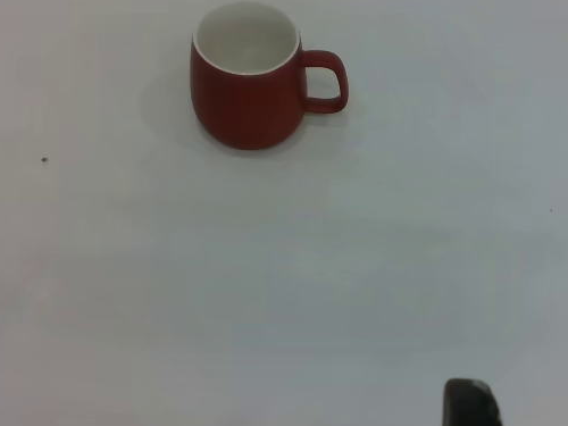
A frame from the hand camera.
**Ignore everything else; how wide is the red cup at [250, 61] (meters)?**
approximately 0.100 m

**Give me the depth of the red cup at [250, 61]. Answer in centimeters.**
approximately 58.4 cm

